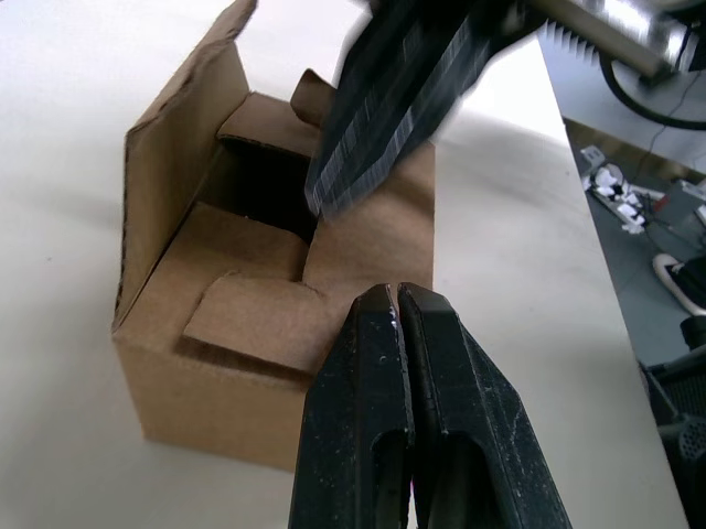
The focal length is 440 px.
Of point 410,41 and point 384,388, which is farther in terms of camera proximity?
point 410,41

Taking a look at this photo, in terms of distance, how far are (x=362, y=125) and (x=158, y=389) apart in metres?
0.074

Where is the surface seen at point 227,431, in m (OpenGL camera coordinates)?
(-0.031, -0.041, -0.105)

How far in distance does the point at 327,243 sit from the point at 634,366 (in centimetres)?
15.7

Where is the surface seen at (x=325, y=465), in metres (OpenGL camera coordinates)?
(-0.004, -0.026, -0.055)

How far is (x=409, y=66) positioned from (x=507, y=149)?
0.686 feet

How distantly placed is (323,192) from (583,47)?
0.240ft

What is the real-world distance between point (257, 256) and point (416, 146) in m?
0.046

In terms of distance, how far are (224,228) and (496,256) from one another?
0.462ft

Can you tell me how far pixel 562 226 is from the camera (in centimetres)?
24.2

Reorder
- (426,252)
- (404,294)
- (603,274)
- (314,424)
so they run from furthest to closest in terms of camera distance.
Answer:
(603,274) → (426,252) → (404,294) → (314,424)

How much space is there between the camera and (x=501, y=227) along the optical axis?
0.224 metres

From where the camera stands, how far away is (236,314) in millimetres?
88

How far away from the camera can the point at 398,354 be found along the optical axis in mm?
67

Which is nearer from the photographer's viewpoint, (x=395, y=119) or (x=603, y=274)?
(x=395, y=119)

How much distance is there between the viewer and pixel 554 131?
1.071 feet

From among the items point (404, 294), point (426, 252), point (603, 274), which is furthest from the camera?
point (603, 274)

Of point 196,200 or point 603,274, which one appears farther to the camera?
point 603,274

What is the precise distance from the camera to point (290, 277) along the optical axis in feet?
0.341

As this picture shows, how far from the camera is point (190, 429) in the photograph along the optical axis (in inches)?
4.23

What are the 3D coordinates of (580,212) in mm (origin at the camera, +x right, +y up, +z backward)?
(135, 31, -260)

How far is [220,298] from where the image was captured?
3.51 inches

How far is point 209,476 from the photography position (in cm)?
11.4
